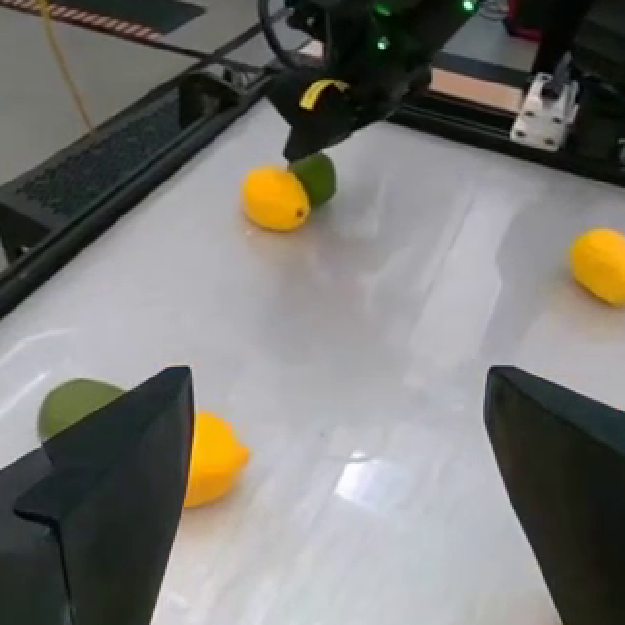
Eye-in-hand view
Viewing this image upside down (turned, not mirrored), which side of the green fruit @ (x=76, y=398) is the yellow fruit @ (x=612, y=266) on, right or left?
Left
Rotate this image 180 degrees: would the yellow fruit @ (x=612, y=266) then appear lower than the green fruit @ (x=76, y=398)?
Yes
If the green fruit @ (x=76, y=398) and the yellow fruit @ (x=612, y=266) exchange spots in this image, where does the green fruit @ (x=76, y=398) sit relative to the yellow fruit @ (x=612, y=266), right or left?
Right
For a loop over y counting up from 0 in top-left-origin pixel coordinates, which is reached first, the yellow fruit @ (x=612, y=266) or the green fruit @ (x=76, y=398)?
The yellow fruit
